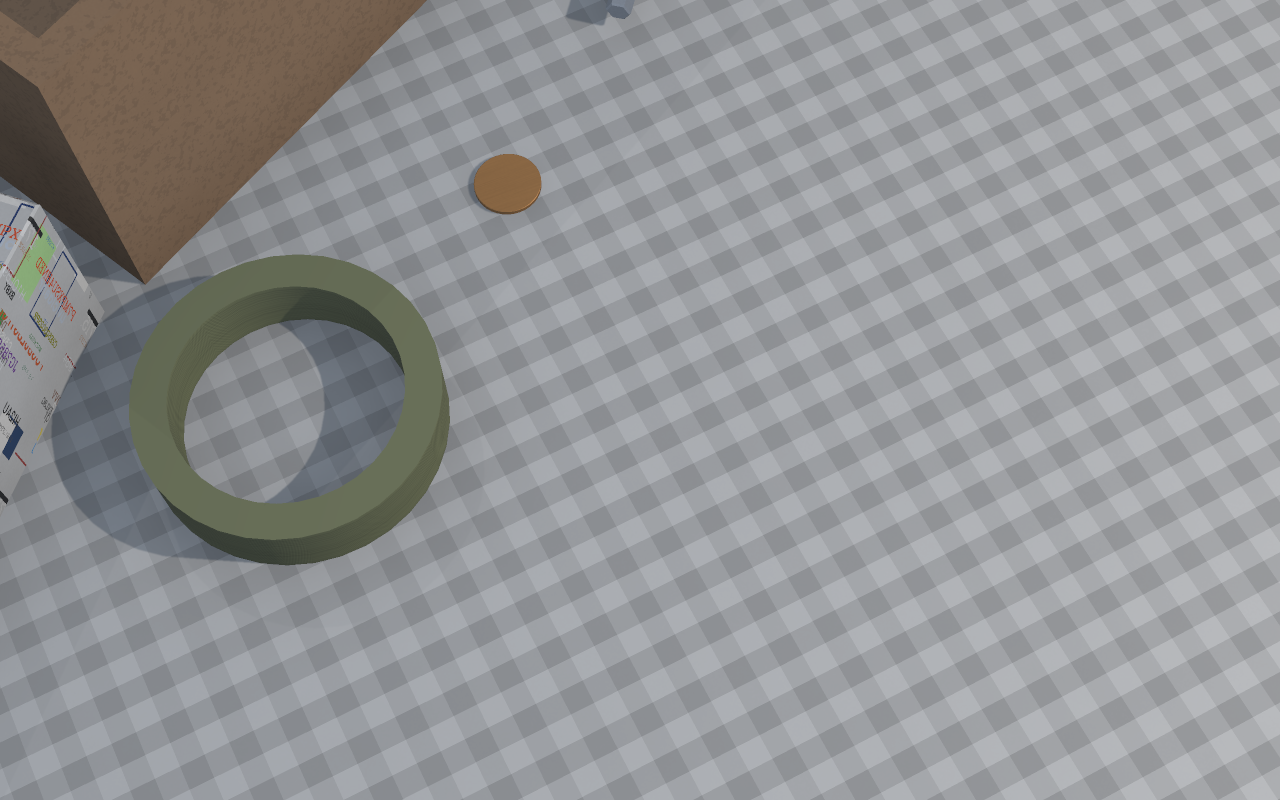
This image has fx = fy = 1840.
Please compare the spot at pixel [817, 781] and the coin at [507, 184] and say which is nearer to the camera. spot at pixel [817, 781]
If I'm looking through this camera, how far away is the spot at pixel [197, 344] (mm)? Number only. 601
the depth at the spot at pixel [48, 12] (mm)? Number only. 672
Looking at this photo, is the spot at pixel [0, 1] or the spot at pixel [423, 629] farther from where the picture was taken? spot at pixel [0, 1]
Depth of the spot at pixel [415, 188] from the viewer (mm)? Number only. 644
